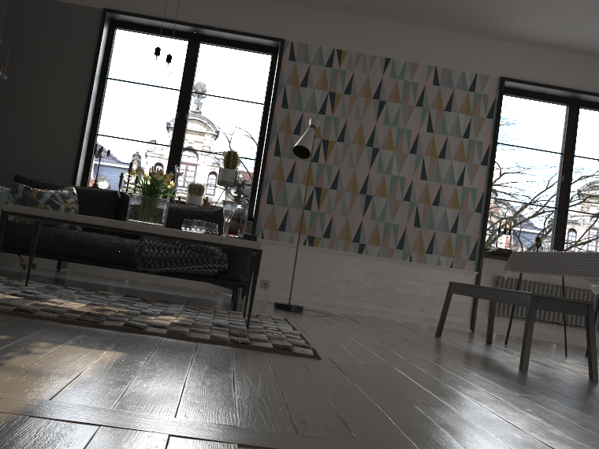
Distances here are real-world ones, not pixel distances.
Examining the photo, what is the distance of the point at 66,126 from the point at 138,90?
3197 cm

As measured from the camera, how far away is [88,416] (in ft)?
5.41

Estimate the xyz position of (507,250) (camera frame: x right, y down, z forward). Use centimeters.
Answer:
(211, 26, 716)

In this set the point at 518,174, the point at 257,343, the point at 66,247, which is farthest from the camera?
the point at 518,174

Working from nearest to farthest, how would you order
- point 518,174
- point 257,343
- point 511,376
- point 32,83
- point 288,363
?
point 288,363
point 257,343
point 511,376
point 32,83
point 518,174

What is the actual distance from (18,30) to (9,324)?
475cm

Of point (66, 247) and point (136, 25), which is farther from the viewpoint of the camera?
point (136, 25)

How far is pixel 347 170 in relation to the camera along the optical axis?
7017 mm

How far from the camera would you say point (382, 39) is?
7.10 m

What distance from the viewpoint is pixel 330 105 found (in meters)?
7.02

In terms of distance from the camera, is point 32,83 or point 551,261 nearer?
point 551,261

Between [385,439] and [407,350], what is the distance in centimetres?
240

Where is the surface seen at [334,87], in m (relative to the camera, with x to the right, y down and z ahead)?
(0.36, -1.40, 7.03)

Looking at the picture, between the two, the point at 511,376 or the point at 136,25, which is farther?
the point at 136,25

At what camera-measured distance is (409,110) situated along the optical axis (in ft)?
23.3

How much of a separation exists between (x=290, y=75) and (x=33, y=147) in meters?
2.63

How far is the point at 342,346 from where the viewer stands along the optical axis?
3.92 m

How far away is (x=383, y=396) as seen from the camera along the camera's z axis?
100 inches

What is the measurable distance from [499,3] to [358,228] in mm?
2489

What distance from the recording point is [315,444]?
1728 mm

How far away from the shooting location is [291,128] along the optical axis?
6.97 m

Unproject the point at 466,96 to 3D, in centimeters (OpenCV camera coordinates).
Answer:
(172, -132, 717)

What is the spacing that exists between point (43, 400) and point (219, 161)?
36.4m
